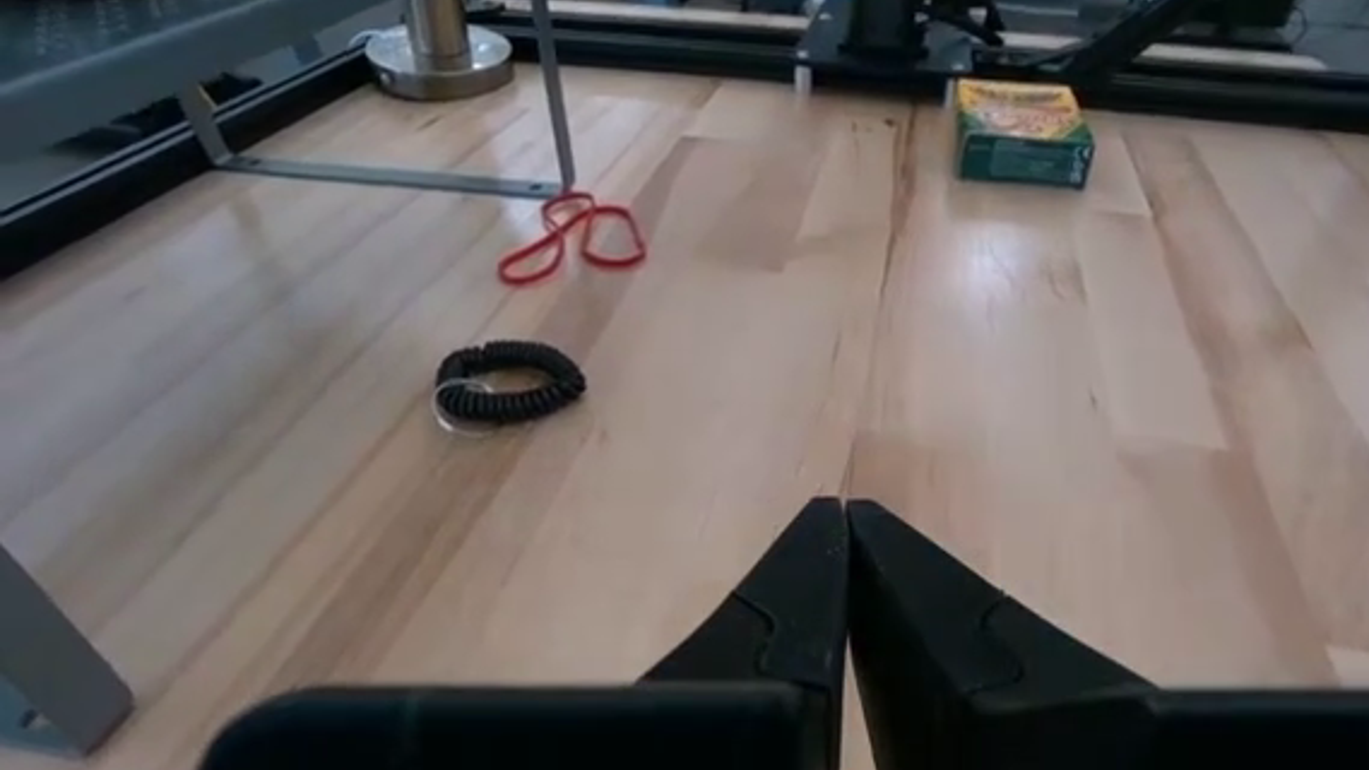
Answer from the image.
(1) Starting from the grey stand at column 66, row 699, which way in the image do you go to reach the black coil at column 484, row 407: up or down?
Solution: up
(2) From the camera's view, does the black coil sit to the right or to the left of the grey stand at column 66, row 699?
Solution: right
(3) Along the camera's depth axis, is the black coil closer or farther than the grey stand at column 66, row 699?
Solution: farther
